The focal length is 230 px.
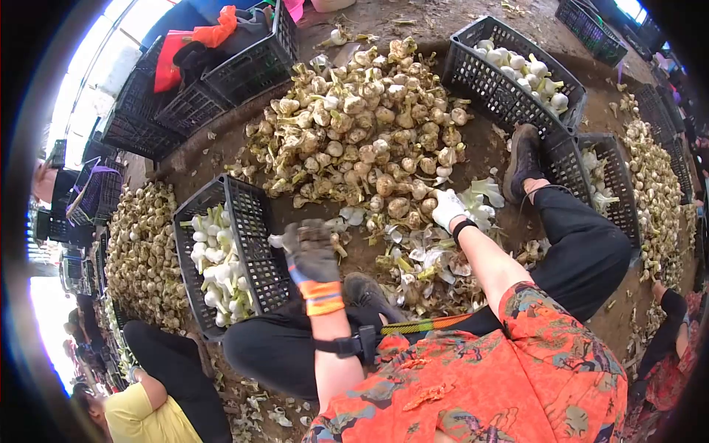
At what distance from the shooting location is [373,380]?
10.08 inches

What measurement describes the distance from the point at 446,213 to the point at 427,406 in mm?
437

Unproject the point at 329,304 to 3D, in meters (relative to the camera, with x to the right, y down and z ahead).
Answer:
(-0.078, 0.125, 0.366)

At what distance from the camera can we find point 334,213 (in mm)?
685

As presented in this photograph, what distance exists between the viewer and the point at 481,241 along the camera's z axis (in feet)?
1.32

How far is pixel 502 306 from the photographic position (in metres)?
0.29

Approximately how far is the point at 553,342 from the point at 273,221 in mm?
770

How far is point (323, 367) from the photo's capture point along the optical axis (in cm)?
32.3

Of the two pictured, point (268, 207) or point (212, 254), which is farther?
point (268, 207)

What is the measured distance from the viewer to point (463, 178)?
65.5 cm

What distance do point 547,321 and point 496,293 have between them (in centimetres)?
13.1

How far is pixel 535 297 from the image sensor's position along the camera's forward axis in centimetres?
24.3

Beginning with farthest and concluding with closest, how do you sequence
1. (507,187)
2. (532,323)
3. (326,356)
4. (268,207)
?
(268,207)
(507,187)
(326,356)
(532,323)

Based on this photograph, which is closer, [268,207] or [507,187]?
[507,187]

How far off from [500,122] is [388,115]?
1.291ft

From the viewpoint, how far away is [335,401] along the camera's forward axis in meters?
0.22

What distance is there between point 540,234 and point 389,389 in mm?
684

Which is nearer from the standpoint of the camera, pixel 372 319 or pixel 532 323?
pixel 532 323

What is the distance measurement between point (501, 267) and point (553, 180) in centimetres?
53.0

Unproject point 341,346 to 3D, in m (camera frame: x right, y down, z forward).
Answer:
(-0.057, 0.188, 0.334)

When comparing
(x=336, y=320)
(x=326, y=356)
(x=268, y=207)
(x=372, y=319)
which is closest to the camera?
(x=326, y=356)

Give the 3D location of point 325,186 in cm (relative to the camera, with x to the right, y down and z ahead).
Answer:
(-14.2, -12.4, 62.7)

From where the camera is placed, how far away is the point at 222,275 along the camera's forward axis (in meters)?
0.49
